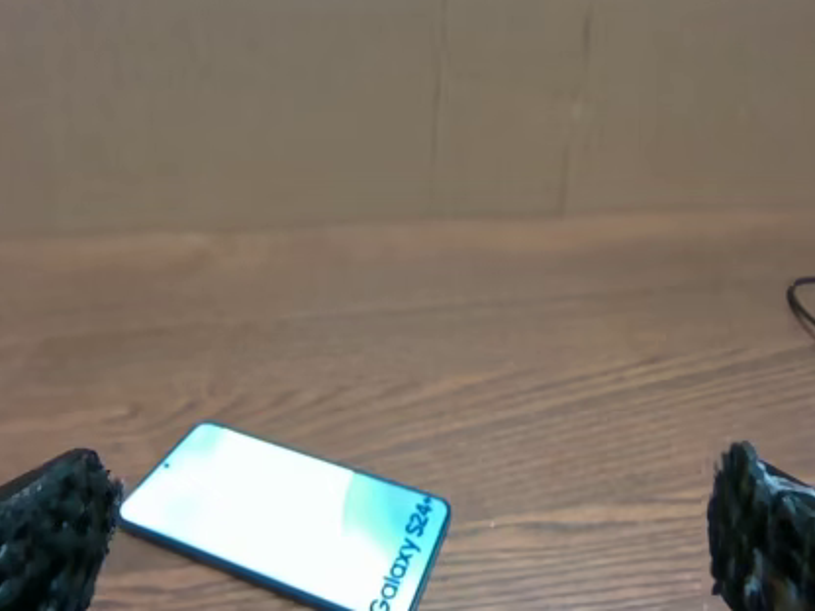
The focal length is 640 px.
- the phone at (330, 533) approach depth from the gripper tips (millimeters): 149
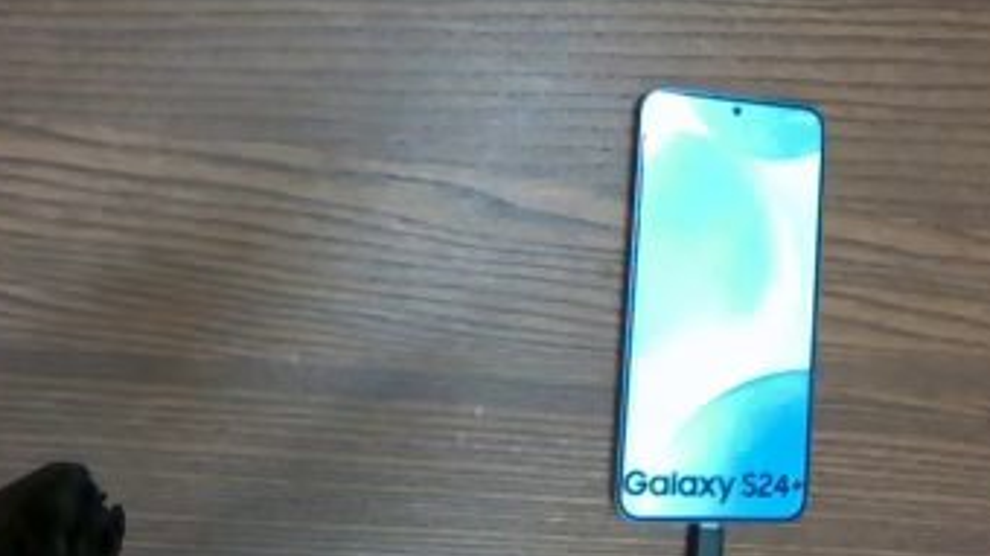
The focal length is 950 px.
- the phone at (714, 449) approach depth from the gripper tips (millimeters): 198
